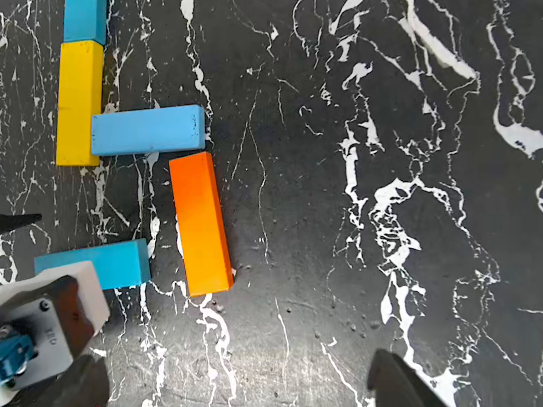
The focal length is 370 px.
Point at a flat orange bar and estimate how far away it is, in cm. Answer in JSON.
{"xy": [201, 223], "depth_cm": 25.5}
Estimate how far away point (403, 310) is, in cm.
23.3
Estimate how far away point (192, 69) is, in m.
0.280
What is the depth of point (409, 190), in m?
0.236
